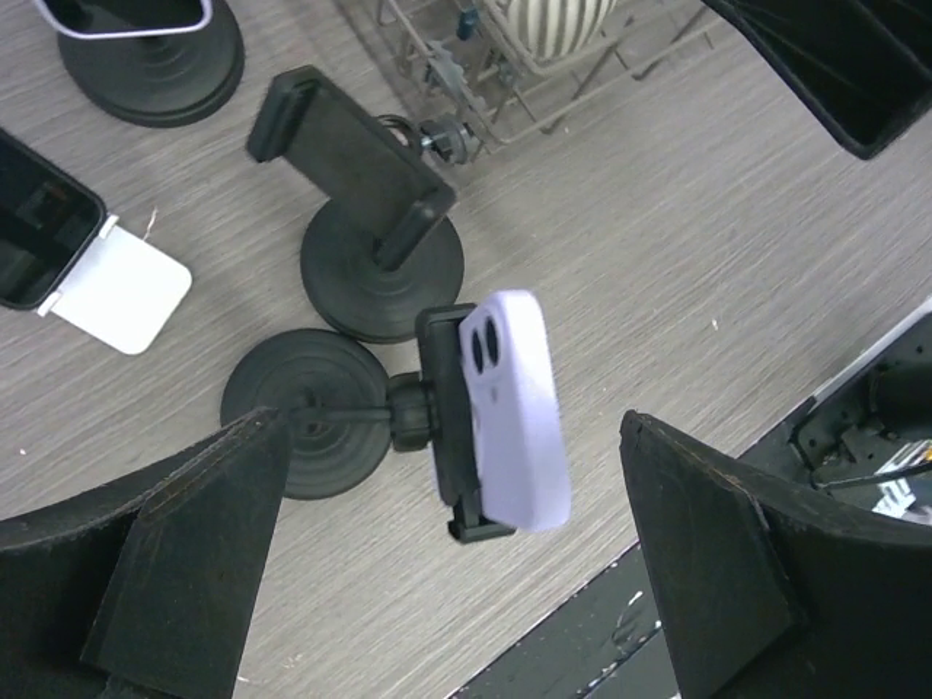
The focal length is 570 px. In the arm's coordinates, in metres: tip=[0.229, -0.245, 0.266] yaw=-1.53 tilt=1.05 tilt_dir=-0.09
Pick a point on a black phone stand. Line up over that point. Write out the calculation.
Black phone stand: at (402, 408)
Where the gripper would land: (417, 428)
Error right in the image: about -0.006 m
Error up in the image: about 0.007 m
Image right, in the arm's axes = (cos(yaw), sin(yaw)) = (cos(-1.53), sin(-1.53)) = (0.041, -0.999)
Image up, in the arm's axes = (-sin(yaw), cos(yaw)) = (0.999, 0.041)
Move = error right * image right + error up * image up = -0.006 * (0.041, -0.999) + 0.007 * (0.999, 0.041) = (0.007, 0.006) m
Goal = tip + move = (0.229, -0.245) + (0.007, 0.006) = (0.236, -0.239) m
Distance to move = sqrt(0.007^2 + 0.006^2) = 0.009 m
Already lined up (within 0.02 m)? 0.009 < 0.02, so yes
